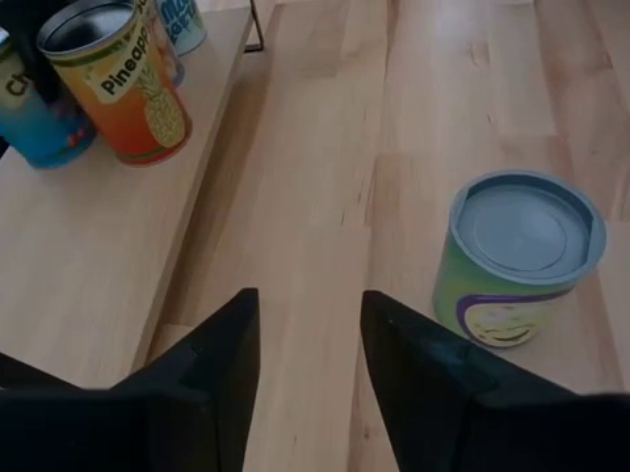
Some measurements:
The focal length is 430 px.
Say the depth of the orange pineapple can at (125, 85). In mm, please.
The depth of the orange pineapple can at (125, 85) is 269 millimeters.

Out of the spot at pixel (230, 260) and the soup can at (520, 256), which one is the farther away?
From the camera's viewpoint, the farther of the spot at pixel (230, 260) and the soup can at (520, 256) is the spot at pixel (230, 260).

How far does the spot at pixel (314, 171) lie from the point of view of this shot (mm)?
The estimated depth of the spot at pixel (314, 171) from the camera is 355 millimeters.

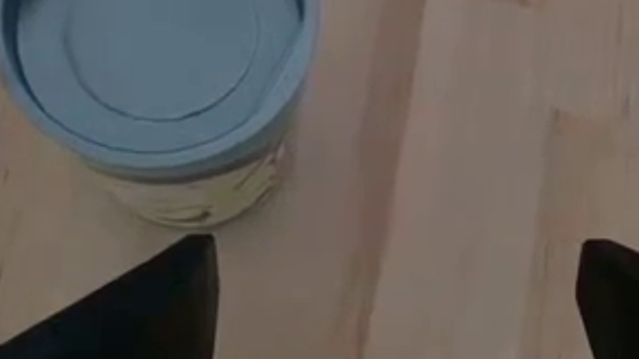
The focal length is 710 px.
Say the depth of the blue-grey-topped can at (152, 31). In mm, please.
The depth of the blue-grey-topped can at (152, 31) is 150 millimeters.

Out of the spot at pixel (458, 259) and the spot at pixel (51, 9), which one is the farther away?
From the camera's viewpoint, the farther of the spot at pixel (458, 259) and the spot at pixel (51, 9) is the spot at pixel (458, 259).

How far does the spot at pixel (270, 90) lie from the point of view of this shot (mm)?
The estimated depth of the spot at pixel (270, 90) from the camera is 142 millimeters.

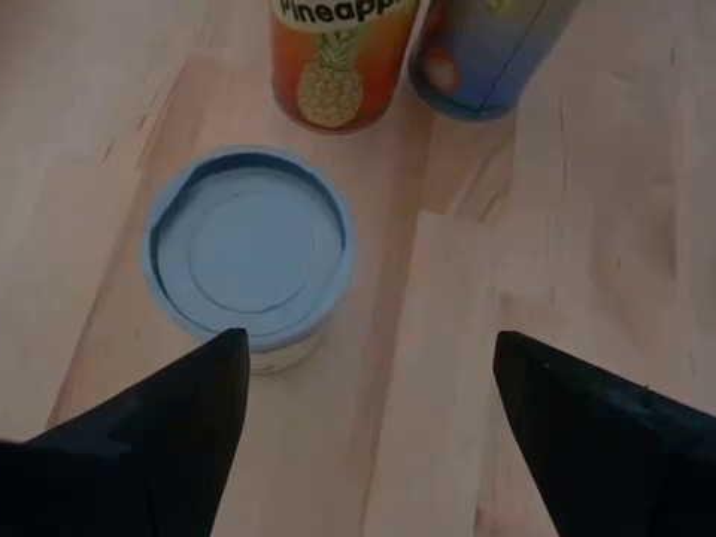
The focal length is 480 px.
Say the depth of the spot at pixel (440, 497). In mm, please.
The depth of the spot at pixel (440, 497) is 209 millimeters.

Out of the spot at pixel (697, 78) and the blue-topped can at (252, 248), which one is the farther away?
From the camera's viewpoint, the farther of the spot at pixel (697, 78) and the blue-topped can at (252, 248) is the spot at pixel (697, 78).

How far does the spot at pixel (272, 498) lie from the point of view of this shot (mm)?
The estimated depth of the spot at pixel (272, 498) from the camera is 200 millimeters.

